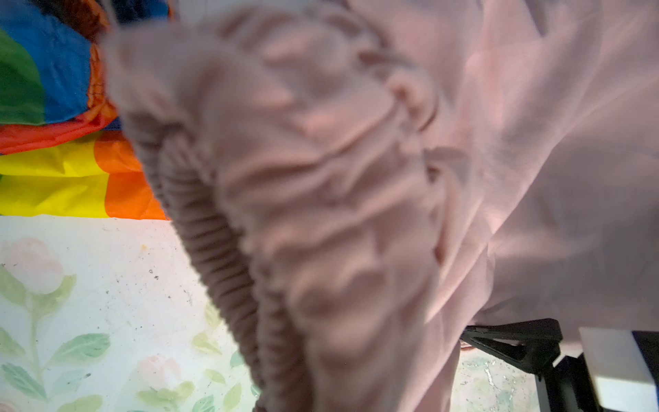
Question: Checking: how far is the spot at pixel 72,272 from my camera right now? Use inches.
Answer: About 7.3 in.

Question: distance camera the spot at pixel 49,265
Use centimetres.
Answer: About 18.0 cm.

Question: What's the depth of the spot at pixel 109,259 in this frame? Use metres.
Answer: About 0.185 m.

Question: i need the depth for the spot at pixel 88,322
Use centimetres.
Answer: About 19.9 cm.

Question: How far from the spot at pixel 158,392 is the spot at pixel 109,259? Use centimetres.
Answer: About 14.0 cm.

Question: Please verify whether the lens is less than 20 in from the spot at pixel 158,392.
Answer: Yes.

